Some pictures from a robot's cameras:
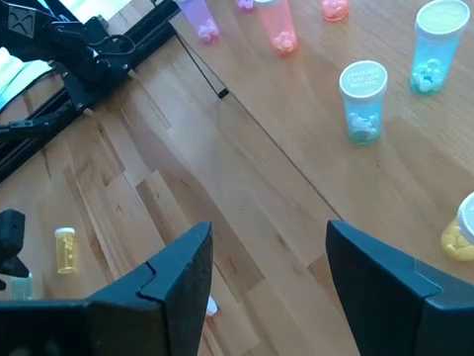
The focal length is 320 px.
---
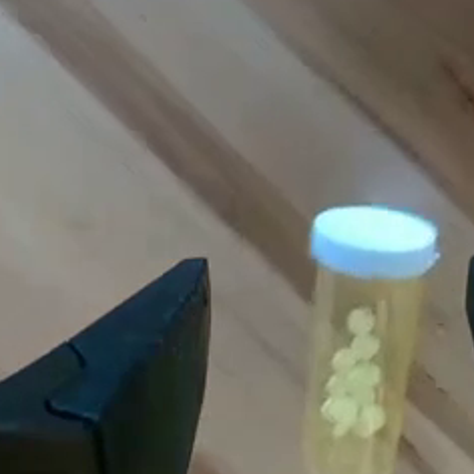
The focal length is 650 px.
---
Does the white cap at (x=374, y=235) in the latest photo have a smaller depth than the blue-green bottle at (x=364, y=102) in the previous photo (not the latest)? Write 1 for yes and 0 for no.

1

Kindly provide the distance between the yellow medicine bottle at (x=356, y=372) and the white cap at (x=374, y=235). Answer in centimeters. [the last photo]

roughly 3.8 cm

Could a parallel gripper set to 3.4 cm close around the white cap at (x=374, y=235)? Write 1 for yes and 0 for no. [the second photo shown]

1

